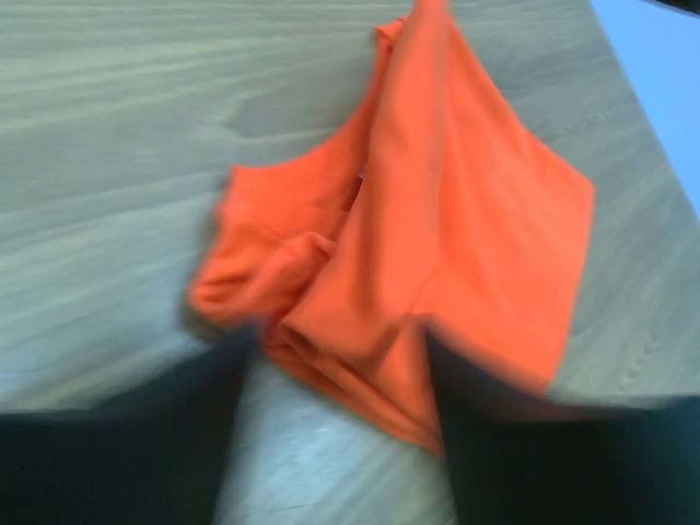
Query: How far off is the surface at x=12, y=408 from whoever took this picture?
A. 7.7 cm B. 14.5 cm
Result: B
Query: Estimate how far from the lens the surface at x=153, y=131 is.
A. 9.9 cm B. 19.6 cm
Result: B
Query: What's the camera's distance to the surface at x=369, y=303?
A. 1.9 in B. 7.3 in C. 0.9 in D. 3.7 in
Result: B
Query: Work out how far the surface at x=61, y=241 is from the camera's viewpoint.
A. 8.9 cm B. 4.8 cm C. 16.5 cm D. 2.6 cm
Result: C
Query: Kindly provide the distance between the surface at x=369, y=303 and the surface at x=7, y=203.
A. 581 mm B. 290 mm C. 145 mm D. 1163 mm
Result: C
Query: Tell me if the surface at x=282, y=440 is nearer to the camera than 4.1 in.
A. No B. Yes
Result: A
